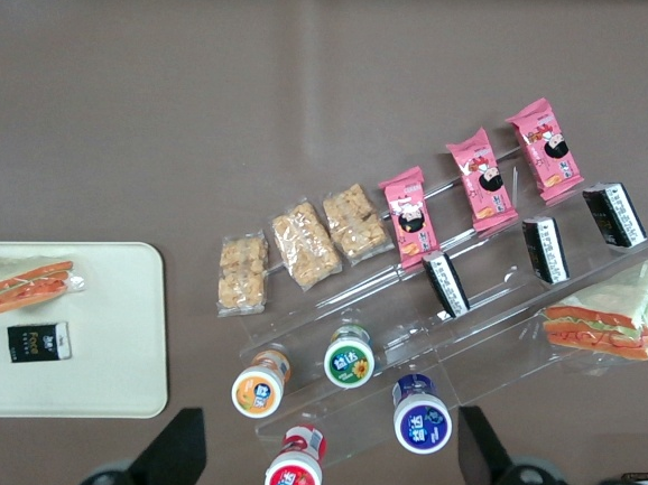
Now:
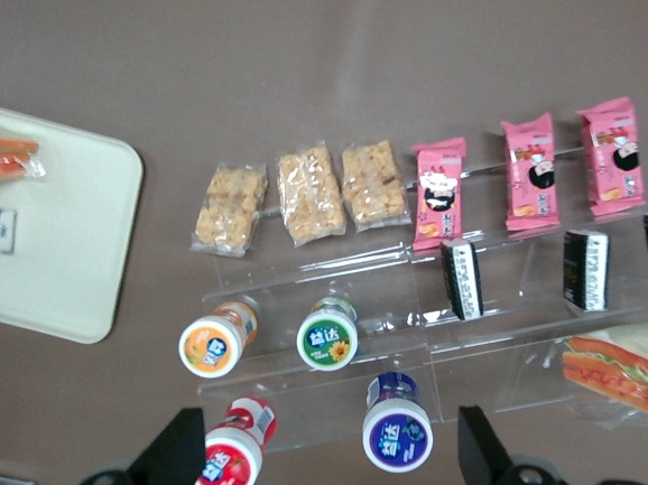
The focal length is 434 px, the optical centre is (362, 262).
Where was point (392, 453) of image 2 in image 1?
[422, 438]
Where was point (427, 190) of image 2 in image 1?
[400, 217]
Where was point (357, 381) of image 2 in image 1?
[384, 391]
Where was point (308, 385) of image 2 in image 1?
[345, 405]
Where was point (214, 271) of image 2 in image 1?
[242, 329]
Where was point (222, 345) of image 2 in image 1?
[266, 388]
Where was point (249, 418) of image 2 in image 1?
[303, 441]
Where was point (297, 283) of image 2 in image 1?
[314, 322]
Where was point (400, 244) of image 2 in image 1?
[391, 266]
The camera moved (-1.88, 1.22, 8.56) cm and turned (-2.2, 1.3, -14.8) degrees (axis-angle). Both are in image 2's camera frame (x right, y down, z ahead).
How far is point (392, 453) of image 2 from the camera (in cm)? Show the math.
Match in image 1: (422, 438)
Lens distortion: small
Corrected for the turn = (422, 438) rotated by (2.2, -1.3, 14.8) degrees = (367, 427)
Parallax in y = 427 - 453 = -26 px
Pixels from centre = 427 - 262 = 165 px
Depth = (focal length * move down - pixels from centre * move ahead) / parallax = (434 * 1.22 - 165 * 8.56) / (-26) = (529.48 - 1412.4) / (-26) = -882.92 / (-26) = 34.0 cm
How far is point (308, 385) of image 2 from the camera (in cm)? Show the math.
Match in image 1: (345, 405)
Lens distortion: small
Corrected for the turn = (345, 405) rotated by (2.2, -1.3, 14.8) degrees = (302, 377)
Parallax in y = 377 - 385 = -8 px, too small to triangulate
Estimated depth ~ 55.9 cm
